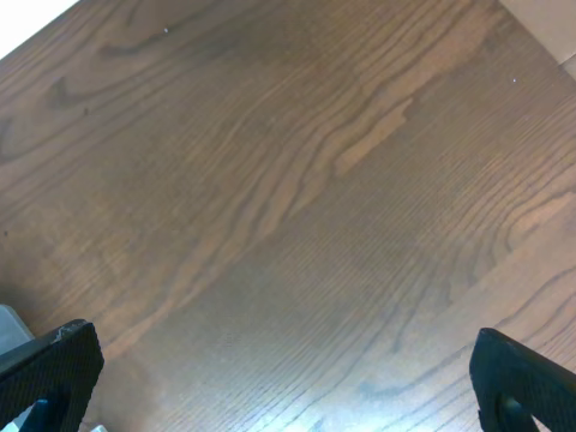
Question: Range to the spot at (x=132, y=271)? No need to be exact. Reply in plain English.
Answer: I'd say 0.41 m.

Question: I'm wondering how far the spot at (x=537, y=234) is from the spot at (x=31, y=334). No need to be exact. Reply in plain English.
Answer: My estimate is 0.55 m.

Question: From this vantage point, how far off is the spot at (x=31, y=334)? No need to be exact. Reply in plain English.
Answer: Around 0.41 m.

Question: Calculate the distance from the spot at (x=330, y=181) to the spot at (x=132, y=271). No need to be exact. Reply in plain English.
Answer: 0.23 m

